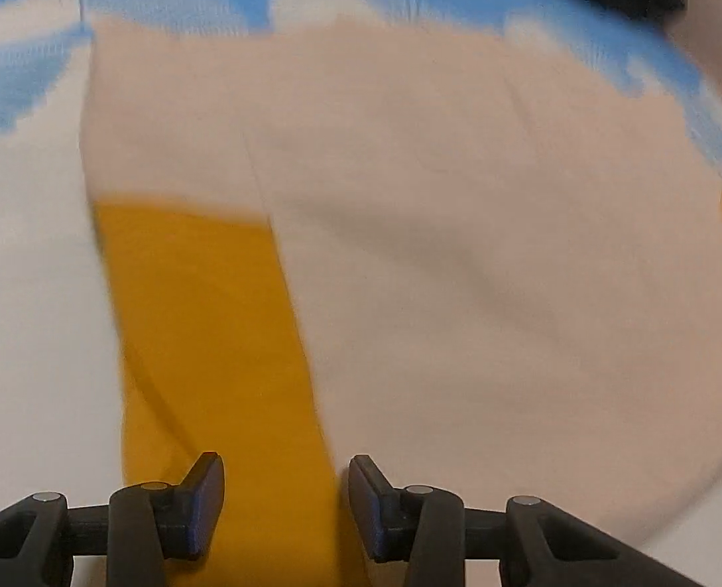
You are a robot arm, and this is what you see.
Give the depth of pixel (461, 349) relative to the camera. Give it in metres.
around 0.20 metres
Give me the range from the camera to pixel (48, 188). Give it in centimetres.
around 22 centimetres
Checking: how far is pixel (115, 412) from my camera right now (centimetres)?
around 17 centimetres
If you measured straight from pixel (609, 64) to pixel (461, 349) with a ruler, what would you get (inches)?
around 28 inches
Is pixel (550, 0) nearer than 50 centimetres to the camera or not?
no
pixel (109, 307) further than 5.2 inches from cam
yes
